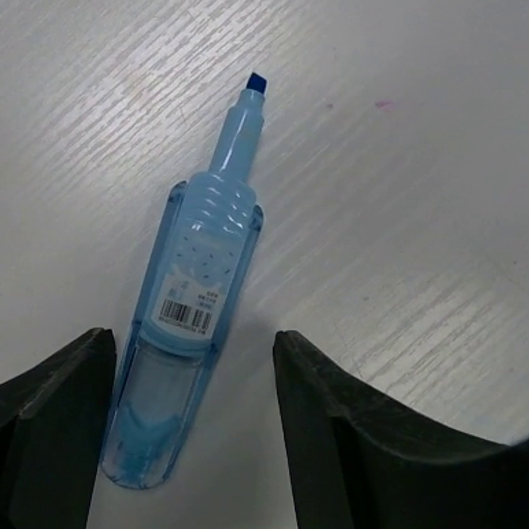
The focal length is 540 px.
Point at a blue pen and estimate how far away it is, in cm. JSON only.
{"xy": [211, 222], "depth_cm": 13.9}
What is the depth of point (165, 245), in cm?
14.2
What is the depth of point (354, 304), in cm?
15.4
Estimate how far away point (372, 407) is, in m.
0.089
